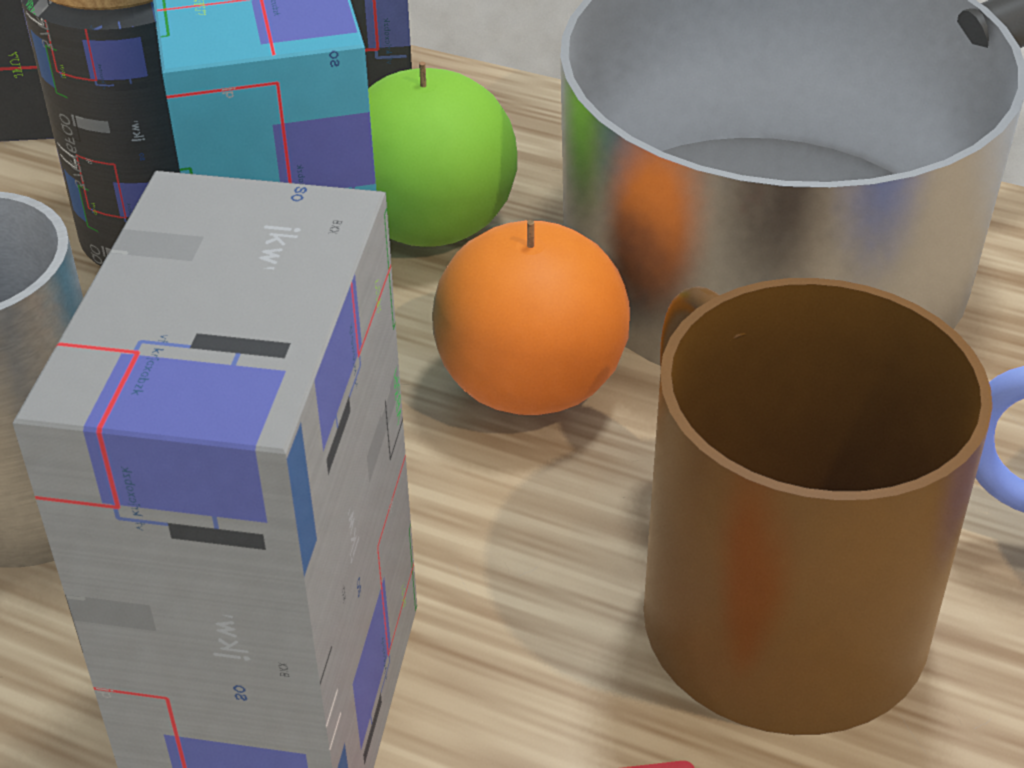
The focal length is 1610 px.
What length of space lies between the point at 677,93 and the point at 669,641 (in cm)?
28.5

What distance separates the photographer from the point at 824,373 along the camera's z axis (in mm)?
504

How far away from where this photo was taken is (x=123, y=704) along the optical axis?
1.370ft

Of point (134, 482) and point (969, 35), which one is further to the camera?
point (969, 35)

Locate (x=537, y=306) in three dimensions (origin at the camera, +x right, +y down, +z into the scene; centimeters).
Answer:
(0.9, -2.6, 54.5)

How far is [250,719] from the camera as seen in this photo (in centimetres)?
41.3

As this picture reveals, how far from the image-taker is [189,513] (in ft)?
1.185

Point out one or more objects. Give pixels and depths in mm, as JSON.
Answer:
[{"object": "box", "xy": [233, 477], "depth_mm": 351}]

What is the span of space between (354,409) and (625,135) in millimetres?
195

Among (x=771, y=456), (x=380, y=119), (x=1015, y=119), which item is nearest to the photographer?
(x=771, y=456)

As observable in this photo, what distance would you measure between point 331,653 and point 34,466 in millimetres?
92

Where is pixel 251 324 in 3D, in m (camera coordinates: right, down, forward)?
(-0.060, -0.014, 0.373)

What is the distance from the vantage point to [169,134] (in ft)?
1.973

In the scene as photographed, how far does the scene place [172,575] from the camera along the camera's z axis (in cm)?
37.8

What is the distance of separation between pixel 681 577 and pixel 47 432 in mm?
197

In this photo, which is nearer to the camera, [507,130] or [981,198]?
[981,198]

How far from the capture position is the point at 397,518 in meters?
0.474

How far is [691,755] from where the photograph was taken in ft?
1.580
